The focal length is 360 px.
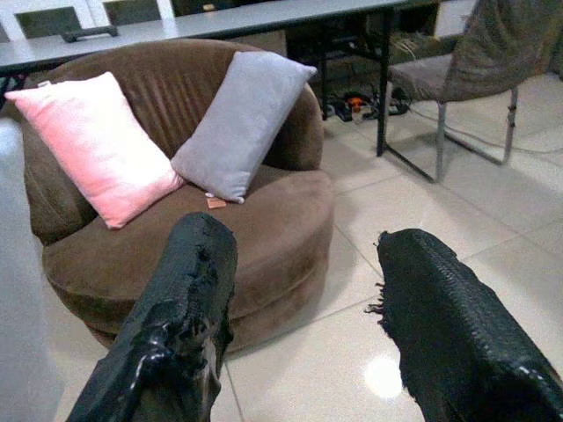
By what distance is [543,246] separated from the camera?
119.8cm

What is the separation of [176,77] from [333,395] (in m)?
0.98

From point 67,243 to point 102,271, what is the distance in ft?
0.56

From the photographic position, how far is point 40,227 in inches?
34.17

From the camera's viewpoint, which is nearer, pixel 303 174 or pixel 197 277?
pixel 197 277

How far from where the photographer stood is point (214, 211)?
2.887ft

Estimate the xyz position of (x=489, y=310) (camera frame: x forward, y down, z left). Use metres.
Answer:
(0.064, 0.018, -0.037)

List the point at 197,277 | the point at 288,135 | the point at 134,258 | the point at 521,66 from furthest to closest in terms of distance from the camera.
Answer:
the point at 521,66 > the point at 288,135 > the point at 134,258 > the point at 197,277

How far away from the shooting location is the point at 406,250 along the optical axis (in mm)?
87

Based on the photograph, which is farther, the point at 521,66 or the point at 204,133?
the point at 521,66

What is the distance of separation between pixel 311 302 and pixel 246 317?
31.6cm

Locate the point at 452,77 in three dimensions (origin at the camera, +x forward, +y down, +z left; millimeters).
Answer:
(1322, -479, -632)

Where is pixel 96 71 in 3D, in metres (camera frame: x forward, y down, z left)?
(1.035, -0.393, 0.535)

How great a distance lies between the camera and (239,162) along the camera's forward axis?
34.42 inches

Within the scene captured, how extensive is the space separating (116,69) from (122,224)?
494 mm

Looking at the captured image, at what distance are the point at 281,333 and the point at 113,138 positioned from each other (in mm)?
690

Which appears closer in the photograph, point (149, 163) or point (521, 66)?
point (149, 163)

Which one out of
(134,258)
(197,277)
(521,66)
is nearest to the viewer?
(197,277)

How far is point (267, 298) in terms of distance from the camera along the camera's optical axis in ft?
2.74

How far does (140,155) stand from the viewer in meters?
0.94

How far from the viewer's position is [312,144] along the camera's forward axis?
101.0 centimetres

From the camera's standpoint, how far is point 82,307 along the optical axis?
77.8 centimetres

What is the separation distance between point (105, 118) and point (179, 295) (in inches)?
38.37
